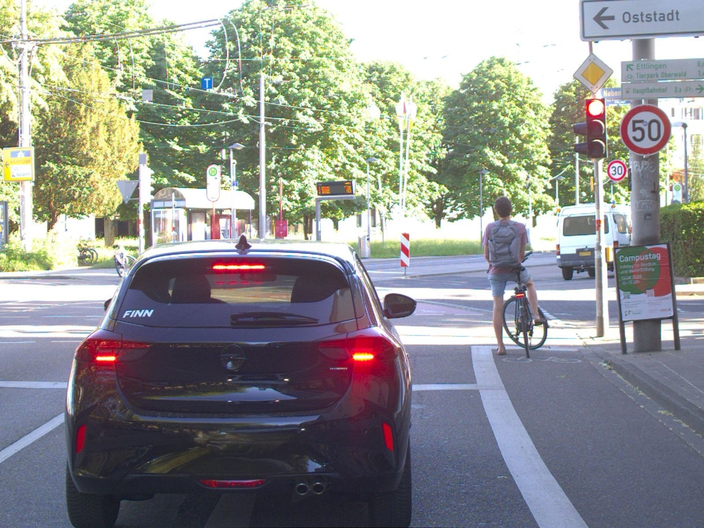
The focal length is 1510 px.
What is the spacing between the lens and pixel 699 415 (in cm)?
1154

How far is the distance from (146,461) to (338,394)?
93cm

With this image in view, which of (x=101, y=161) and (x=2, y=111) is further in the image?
(x=101, y=161)

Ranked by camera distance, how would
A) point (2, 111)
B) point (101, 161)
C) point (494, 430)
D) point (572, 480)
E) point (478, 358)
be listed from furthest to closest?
point (101, 161) > point (2, 111) > point (478, 358) > point (494, 430) > point (572, 480)

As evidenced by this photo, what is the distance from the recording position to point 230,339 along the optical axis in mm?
6994

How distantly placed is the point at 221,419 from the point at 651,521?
2.48 m

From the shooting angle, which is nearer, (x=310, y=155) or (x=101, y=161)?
(x=101, y=161)

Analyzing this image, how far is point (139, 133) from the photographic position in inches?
2498

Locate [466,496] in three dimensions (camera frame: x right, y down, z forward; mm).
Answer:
(658, 1330, 8697)

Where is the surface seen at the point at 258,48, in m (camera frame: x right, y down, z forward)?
(-4.58, -10.50, 73.99)

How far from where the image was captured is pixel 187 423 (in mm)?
6933

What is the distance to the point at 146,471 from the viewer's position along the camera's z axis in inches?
277

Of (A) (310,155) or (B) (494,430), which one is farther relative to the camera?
(A) (310,155)

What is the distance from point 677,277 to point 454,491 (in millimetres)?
30134

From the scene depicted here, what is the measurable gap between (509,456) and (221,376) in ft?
12.1

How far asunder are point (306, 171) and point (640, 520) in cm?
6918

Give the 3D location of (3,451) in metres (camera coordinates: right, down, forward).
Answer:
(-2.36, 1.26, 10.19)

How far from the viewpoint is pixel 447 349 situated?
18743 millimetres

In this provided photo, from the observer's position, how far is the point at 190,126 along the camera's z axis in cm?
7788

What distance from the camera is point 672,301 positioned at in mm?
30120

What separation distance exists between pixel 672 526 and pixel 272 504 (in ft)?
6.83

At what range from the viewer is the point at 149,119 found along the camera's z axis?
6455cm

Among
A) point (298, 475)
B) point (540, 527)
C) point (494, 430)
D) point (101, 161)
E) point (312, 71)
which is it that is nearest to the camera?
point (298, 475)
